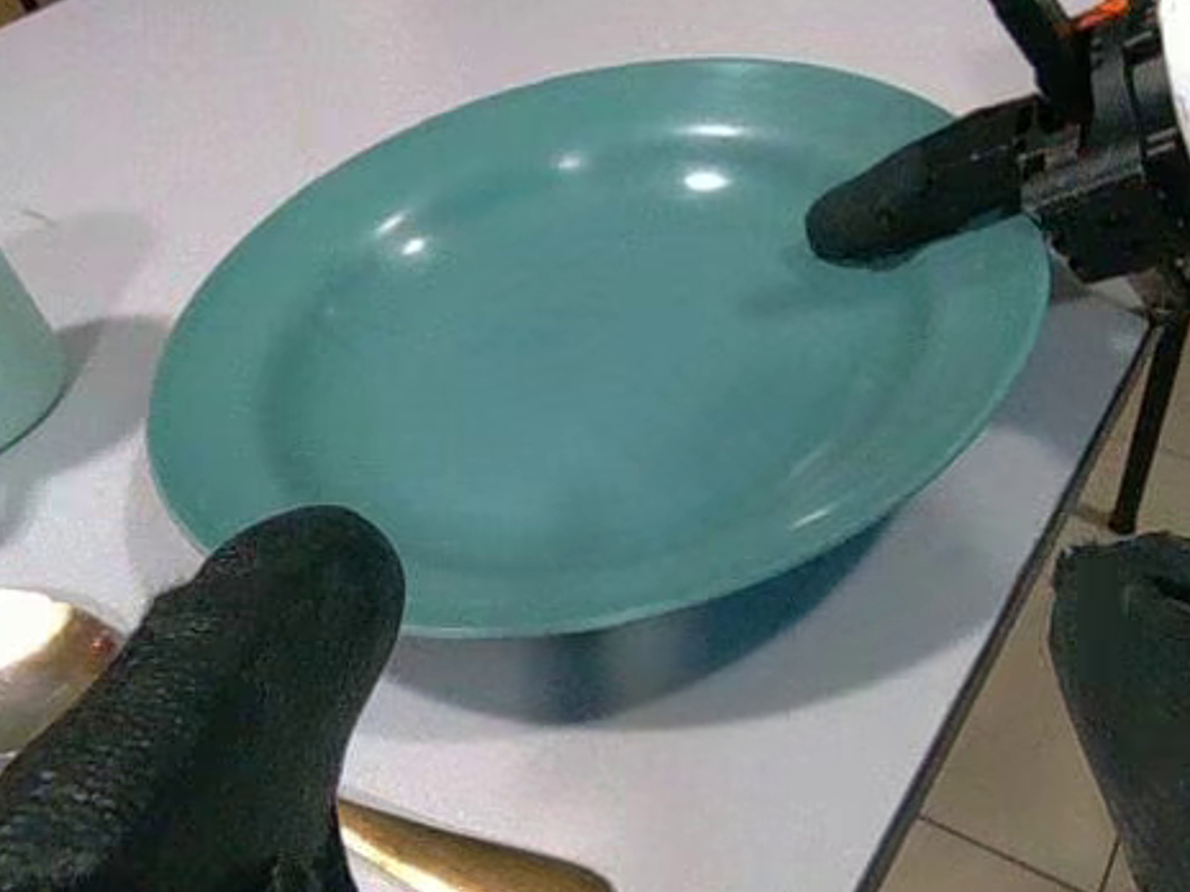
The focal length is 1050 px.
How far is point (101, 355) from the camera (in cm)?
34.4
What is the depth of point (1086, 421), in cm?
24.7
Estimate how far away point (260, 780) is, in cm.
7.1
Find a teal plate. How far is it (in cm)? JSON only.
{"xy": [550, 337], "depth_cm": 29.8}
